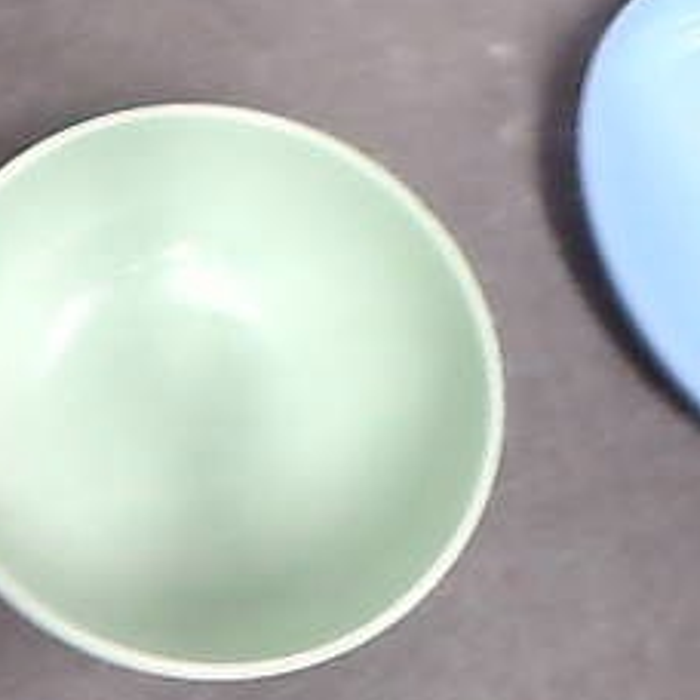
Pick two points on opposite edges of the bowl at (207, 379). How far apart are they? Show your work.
Actual size ≈ 13.5 cm
Edges: (202, 105), (202, 676)
Apparent size = 676 − 105 = 571 px
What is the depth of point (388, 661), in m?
0.363
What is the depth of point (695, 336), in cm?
43.2
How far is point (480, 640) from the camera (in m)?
0.373
